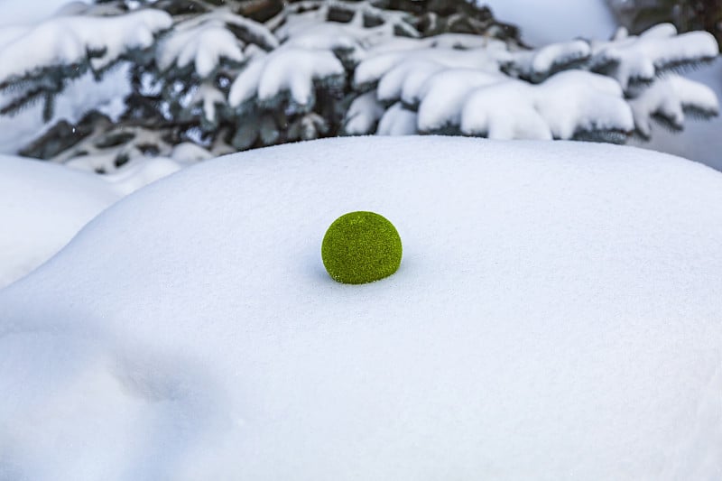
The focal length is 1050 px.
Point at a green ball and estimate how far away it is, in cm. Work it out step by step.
Pixel: (361, 248)
Edges: (321, 254), (400, 242)
Size in the image = sqrt((400 - 321)**2 + (254 - 242)**2) = 80 px
Actual size ~ 8.0 cm
Depth = focal length * actual size / size in the image = 1050 * 8.0 / 80 = 105.0 cm
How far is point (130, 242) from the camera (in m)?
1.152
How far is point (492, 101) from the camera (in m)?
1.476
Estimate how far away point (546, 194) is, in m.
1.142
